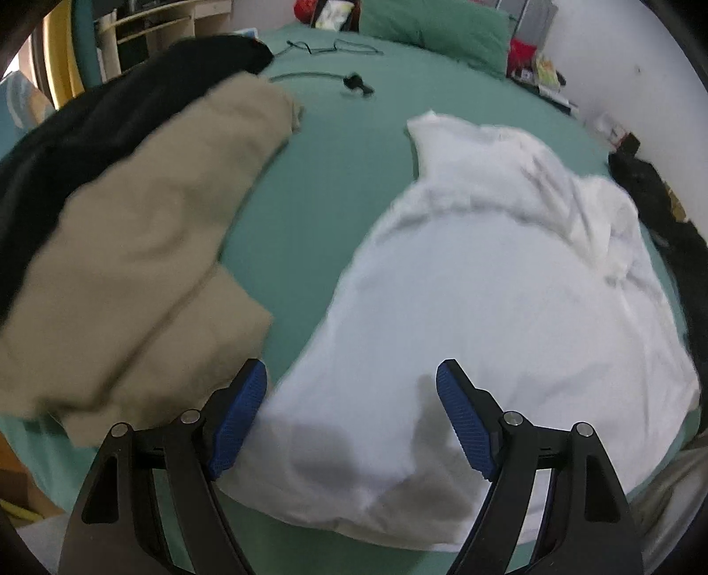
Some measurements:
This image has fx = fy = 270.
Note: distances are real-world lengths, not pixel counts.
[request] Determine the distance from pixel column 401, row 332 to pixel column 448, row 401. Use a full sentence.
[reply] Between pixel column 401, row 332 and pixel column 448, row 401, the distance is 52 mm.
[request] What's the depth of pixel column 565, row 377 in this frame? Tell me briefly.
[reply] The depth at pixel column 565, row 377 is 129 mm.
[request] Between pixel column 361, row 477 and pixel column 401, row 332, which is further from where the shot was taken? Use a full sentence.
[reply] Between pixel column 401, row 332 and pixel column 361, row 477, the one lying at greater depth is pixel column 401, row 332.
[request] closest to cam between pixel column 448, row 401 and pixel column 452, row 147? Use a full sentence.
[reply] Between pixel column 448, row 401 and pixel column 452, row 147, the one closer to the camera is pixel column 448, row 401.
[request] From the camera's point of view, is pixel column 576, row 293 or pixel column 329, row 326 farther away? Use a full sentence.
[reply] Seen from the camera, of pixel column 329, row 326 and pixel column 576, row 293 the further one is pixel column 576, row 293.
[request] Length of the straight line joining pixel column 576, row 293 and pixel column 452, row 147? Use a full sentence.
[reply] The real-world distance between pixel column 576, row 293 and pixel column 452, row 147 is approximately 182 mm.
